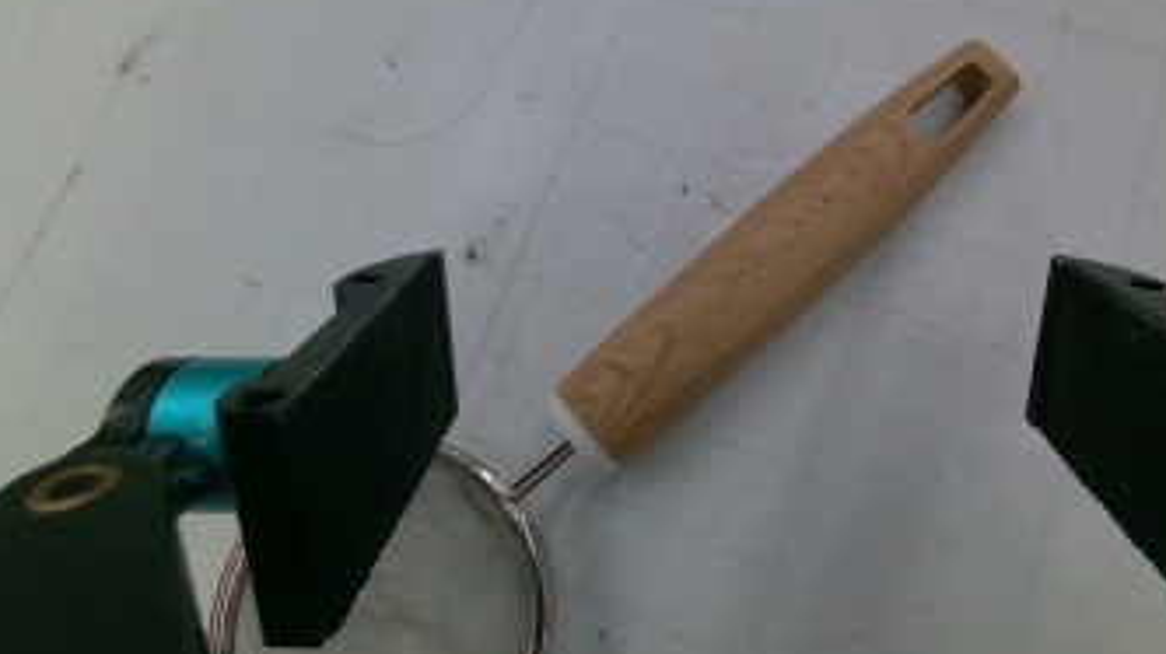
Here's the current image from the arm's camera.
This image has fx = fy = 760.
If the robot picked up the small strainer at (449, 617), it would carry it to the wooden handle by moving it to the right in the frame.
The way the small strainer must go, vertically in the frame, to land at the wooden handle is up.
